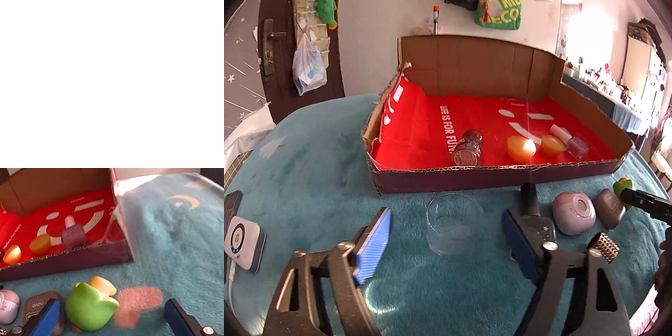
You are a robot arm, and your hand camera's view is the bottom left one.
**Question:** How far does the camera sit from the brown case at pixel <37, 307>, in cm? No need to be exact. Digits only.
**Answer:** 13

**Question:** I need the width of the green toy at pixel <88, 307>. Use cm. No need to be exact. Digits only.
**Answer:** 4

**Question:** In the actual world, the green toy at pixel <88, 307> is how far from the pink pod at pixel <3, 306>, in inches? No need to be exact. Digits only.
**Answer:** 4

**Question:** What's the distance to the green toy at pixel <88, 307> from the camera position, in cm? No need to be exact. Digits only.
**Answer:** 11

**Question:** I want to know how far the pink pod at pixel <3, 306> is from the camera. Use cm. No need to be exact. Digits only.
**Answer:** 13

